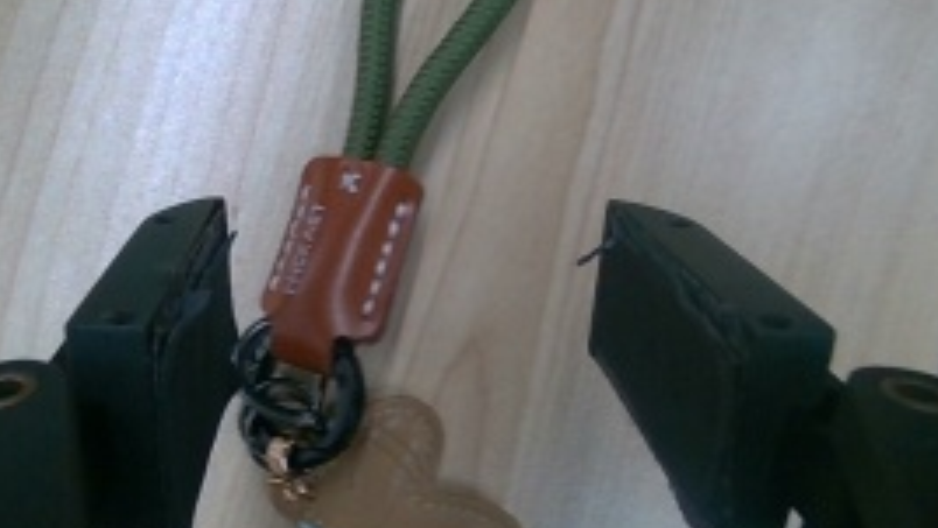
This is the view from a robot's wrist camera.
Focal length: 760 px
**From the image, estimate how long the brown stitched leather tag at (344, 246) really is. Measure in cm. Answer in JSON.**
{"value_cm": 4.0}

**Width across the brown stitched leather tag at (344, 246), please. Measure in cm. Answer in JSON.**
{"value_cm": 2.2}

